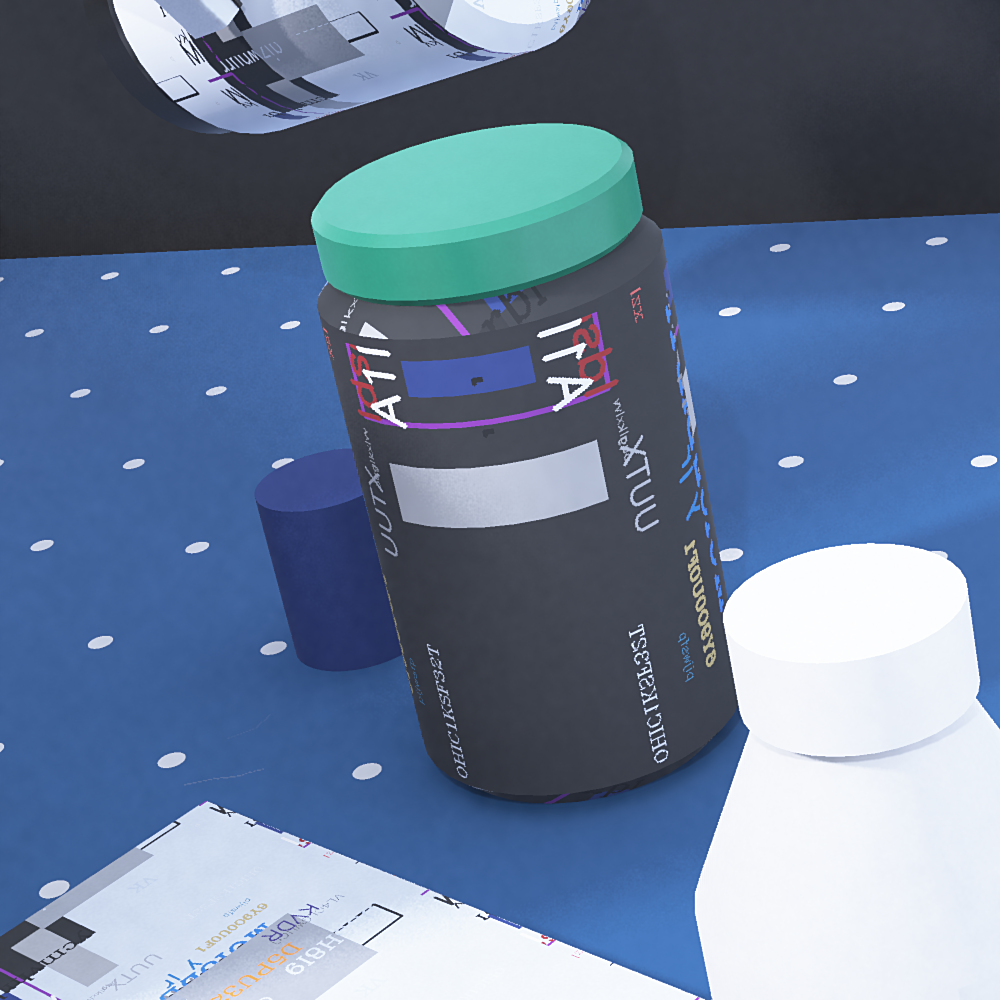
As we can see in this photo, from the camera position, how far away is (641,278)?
0.50 m

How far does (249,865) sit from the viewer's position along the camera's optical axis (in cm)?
51.9

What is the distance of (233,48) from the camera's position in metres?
0.67

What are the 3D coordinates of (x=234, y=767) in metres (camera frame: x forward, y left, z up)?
(0.581, 0.061, -0.062)

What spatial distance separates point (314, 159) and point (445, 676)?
43.8cm

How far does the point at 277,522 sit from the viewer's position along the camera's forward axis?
1.969ft

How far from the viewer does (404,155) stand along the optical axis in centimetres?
53.3

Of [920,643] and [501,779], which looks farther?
[501,779]

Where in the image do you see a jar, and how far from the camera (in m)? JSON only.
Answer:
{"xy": [529, 458], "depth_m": 0.498}

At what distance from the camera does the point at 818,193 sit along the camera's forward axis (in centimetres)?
86.0

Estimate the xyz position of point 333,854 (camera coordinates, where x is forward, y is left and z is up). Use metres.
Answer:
(0.517, 0.034, -0.073)

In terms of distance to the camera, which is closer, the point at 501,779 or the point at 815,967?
the point at 815,967

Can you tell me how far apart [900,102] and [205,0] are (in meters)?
0.28

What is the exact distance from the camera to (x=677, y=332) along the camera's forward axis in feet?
1.70

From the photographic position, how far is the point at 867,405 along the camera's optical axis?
2.273 feet

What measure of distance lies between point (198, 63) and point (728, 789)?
0.26m

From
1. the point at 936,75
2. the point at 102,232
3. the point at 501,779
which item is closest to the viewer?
the point at 501,779
